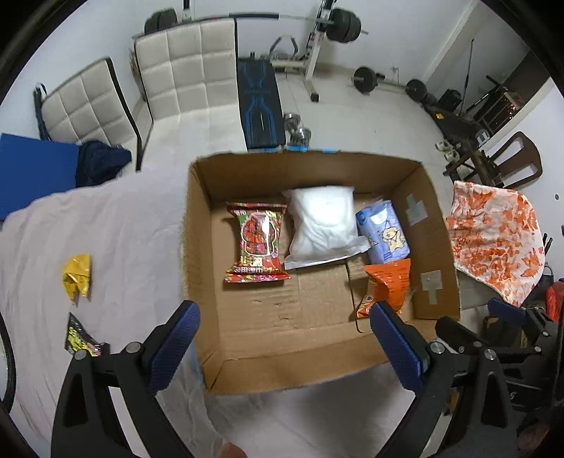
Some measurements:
Query: Find the open cardboard box and give the pixel.
Result: (200, 225)
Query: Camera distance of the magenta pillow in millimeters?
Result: not visible
Query: Locate an orange packet and estimate the distance from the camera (millimeters).
Result: (385, 285), 260 millimetres
Query: Does the photo show a red patterned packet?
Result: yes
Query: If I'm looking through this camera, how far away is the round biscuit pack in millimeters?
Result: not in this picture
Query: The white soft bag is how far from the camera in millimeters?
Result: about 275 millimetres
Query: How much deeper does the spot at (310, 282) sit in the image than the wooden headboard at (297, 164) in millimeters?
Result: not in this picture
